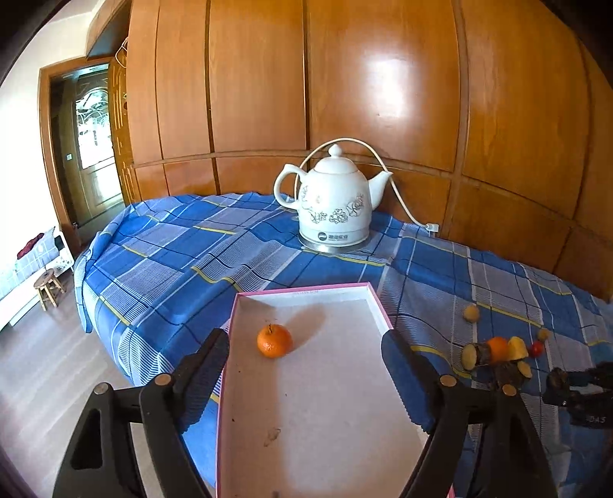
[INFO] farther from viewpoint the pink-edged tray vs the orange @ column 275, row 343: the orange
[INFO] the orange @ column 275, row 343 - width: 4 cm
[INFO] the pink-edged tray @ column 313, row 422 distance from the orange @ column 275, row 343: 9 cm
